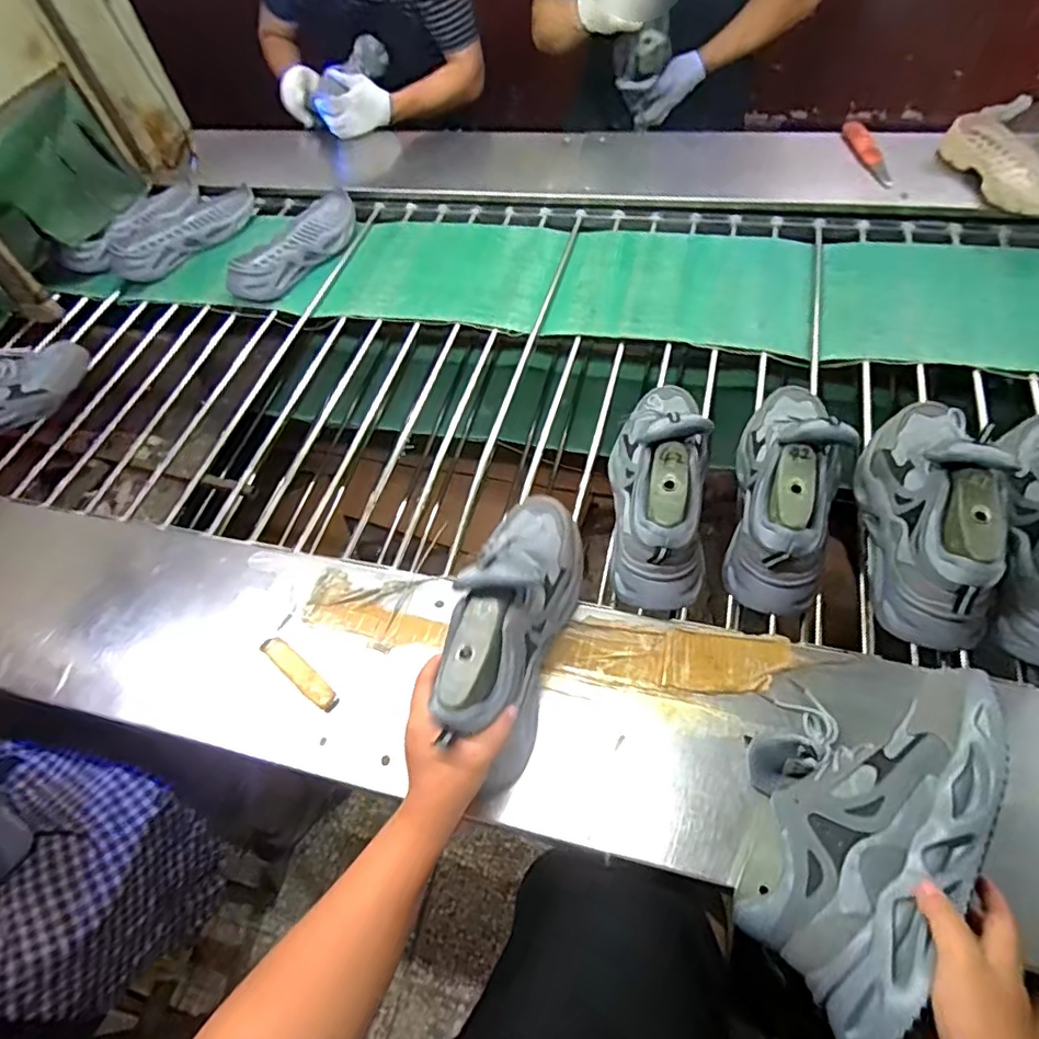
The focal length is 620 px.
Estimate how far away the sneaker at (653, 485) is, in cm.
72.7
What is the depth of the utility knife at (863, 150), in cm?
117.0
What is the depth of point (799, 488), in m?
0.653
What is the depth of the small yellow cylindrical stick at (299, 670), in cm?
68.8
